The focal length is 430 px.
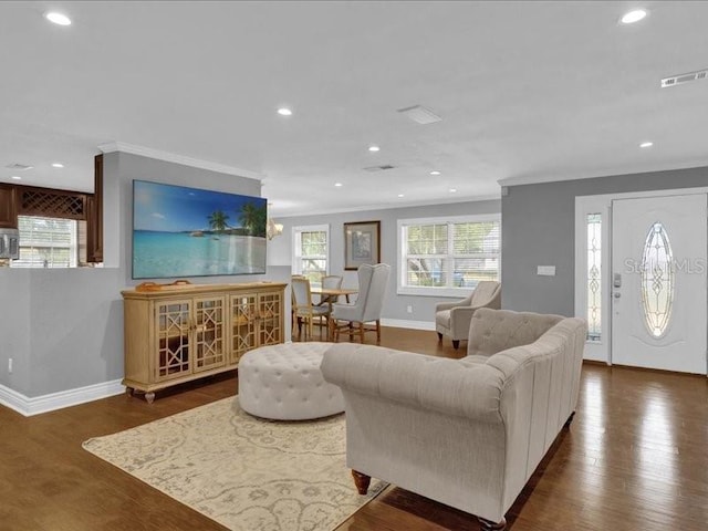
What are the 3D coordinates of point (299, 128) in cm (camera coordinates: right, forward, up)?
(-46, 359, 114)

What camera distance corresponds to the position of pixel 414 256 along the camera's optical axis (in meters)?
8.30

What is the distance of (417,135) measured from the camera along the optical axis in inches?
149

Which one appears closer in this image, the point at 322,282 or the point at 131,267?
the point at 131,267

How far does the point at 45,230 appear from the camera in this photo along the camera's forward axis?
6.24 meters

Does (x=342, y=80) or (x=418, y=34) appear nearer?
(x=418, y=34)

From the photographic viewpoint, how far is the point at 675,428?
3250 millimetres

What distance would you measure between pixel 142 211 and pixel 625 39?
4014 millimetres

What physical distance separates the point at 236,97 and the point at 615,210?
464cm

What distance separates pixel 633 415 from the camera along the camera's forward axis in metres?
3.54

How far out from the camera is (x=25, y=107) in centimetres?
308

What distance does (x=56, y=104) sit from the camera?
9.92ft

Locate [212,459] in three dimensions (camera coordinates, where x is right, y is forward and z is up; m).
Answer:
(-0.89, 2.70, -1.22)

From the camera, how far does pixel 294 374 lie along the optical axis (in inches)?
127

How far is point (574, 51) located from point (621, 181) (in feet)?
11.9

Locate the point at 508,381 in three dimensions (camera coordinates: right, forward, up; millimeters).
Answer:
(612, 1702, -458)

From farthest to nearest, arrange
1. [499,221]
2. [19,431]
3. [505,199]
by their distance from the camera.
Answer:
1. [499,221]
2. [505,199]
3. [19,431]

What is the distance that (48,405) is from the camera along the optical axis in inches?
142

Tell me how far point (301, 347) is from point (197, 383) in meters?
1.36

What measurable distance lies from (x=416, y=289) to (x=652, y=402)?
4625 mm

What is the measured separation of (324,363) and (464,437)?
0.75 metres

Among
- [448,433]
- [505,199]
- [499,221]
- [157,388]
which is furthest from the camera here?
[499,221]

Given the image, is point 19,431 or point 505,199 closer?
point 19,431
